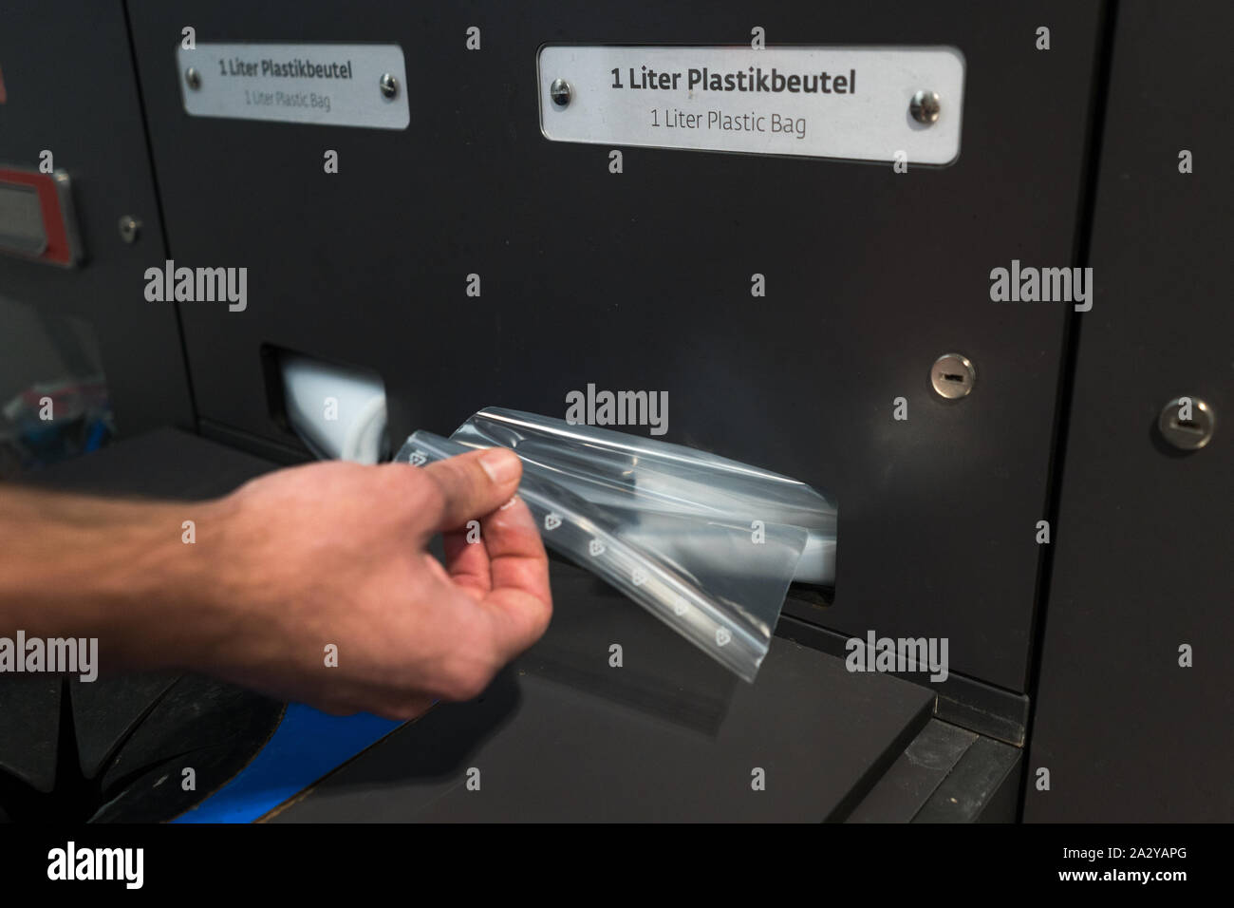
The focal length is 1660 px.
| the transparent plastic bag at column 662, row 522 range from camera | 85 cm |
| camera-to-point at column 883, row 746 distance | 75 cm |
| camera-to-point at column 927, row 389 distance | 76 cm |
